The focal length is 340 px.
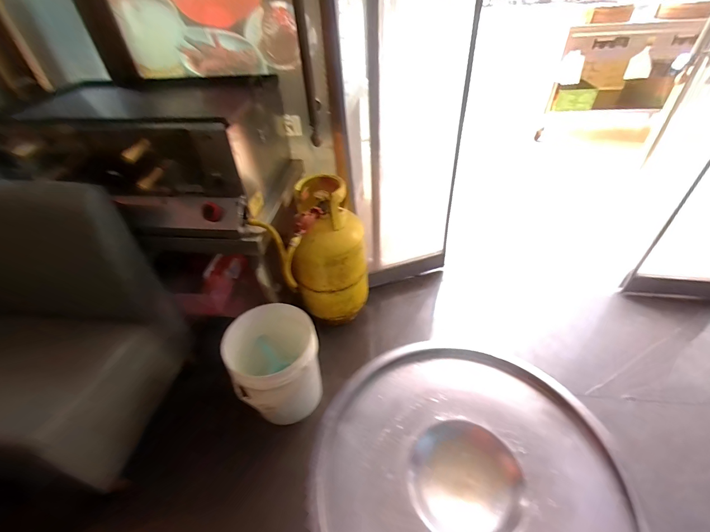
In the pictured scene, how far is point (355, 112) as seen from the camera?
1.911 m

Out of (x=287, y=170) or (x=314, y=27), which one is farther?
(x=287, y=170)

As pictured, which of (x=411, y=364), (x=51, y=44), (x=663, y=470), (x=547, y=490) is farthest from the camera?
(x=51, y=44)

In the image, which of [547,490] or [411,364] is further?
[411,364]

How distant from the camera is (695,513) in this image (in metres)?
0.982

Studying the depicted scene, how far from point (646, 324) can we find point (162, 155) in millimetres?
2112

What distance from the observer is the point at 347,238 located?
1.316 metres

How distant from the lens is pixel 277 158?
1465mm

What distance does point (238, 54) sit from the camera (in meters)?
1.327

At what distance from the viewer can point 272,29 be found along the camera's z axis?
3.886 feet

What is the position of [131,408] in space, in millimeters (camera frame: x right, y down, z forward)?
(-791, 505, 1199)

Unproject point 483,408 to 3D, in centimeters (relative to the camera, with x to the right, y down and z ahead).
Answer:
(27.8, 30.8, 73.1)

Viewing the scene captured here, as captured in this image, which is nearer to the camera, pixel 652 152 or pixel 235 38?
pixel 235 38

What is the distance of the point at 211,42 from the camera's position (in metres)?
1.288

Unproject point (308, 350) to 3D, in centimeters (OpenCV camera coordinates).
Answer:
(-14.9, 27.3, 109.5)

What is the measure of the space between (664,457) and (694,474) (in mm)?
75

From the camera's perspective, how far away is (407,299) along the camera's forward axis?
185.2 cm

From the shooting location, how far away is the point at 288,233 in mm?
1364

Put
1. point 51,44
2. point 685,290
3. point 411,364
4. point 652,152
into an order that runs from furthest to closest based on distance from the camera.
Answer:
1. point 652,152
2. point 51,44
3. point 685,290
4. point 411,364

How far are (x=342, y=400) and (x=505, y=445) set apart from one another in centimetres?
33.5

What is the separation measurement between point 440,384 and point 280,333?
72.2cm

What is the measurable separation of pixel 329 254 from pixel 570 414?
2.933 feet

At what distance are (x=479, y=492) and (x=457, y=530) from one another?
0.258 ft
